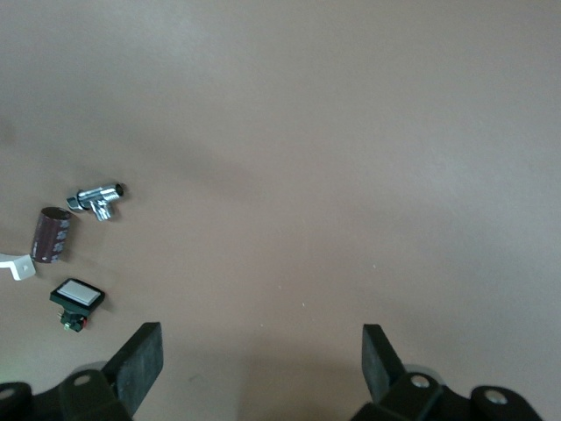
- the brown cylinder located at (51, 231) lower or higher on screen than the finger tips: Higher.
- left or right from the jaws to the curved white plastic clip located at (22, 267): Left.
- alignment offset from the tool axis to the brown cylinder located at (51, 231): Left 25 cm / up 2 cm.
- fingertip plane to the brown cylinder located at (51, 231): 22 cm.
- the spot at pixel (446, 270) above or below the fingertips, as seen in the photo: Above.
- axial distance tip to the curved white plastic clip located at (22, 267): 24 cm.
